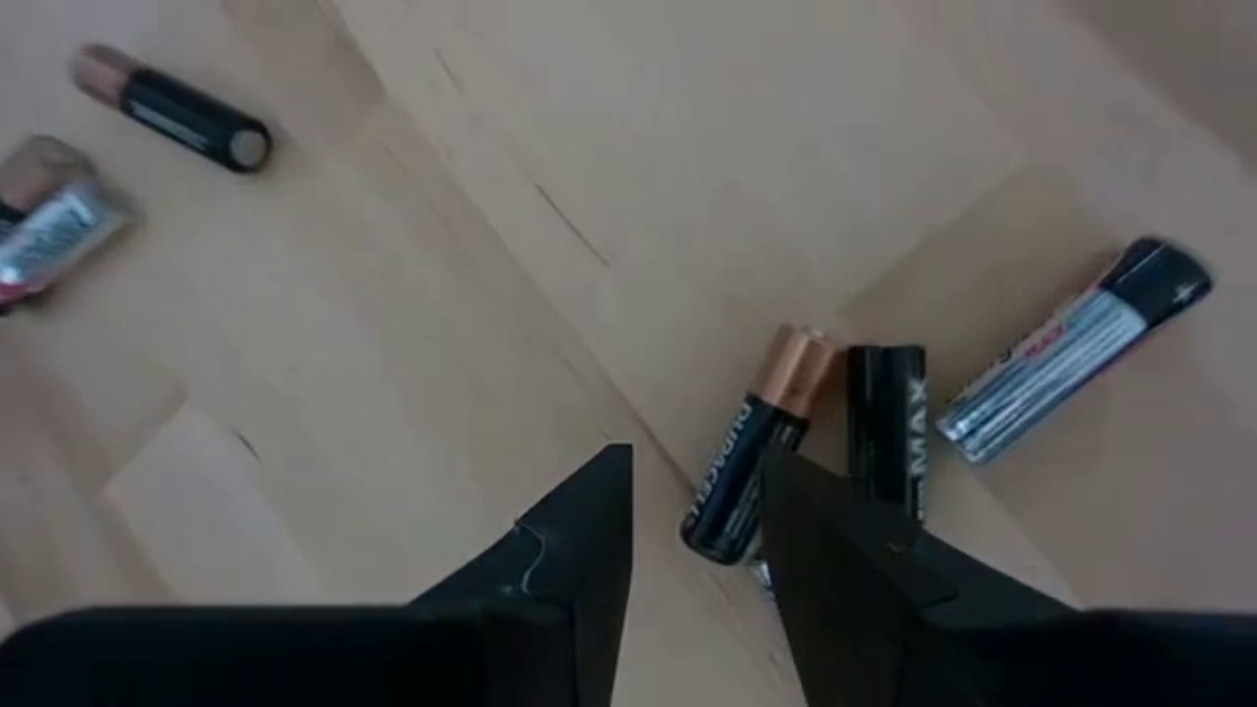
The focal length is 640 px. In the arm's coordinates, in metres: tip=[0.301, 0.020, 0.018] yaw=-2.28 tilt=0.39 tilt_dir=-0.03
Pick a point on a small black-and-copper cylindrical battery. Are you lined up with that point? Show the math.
Small black-and-copper cylindrical battery: pixel (770, 421)
Going straight down, the gripper lands at: (709, 446)
Offset right in the image ≈ 0.012 m
Offset up in the image ≈ 0.006 m
Image right, in the arm's axes = (cos(yaw), sin(yaw)) = (cos(-2.28), sin(-2.28)) = (-0.651, -0.759)
Image up, in the arm's axes = (-sin(yaw), cos(yaw)) = (0.759, -0.651)
Move = offset right · image right + offset up · image up = 0.012 · (-0.651, -0.759) + 0.006 · (0.759, -0.651) = (-0.003, -0.013) m
New position = tip + move = (0.301, 0.020) + (-0.003, -0.013) = (0.298, 0.007) m
Distance to move = √((-0.003)² + (-0.013)²) = 0.013 m
Lined up (within 0.02 m)? 0.013 < 0.02, so yes
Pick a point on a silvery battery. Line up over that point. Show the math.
Silvery battery: pixel (75, 218)
Going straight down, the gripper lands at: (709, 446)
Offset right in the image ≈ -0.156 m
Offset up in the image ≈ 0.049 m
Image right, in the arm's axes = (cos(yaw), sin(yaw)) = (cos(-2.28), sin(-2.28)) = (-0.651, -0.759)
Image up, in the arm's axes = (-sin(yaw), cos(yaw)) = (0.759, -0.651)
Move = offset right · image right + offset up · image up = -0.156 · (-0.651, -0.759) + 0.049 · (0.759, -0.651) = (0.139, 0.087) m
New position = tip + move = (0.301, 0.020) + (0.139, 0.087) = (0.440, 0.107) m
Distance to move = √(0.139² + 0.087²) = 0.164 m
Lined up before the move (within 0.02 m)? 0.164 ≥ 0.02, so no
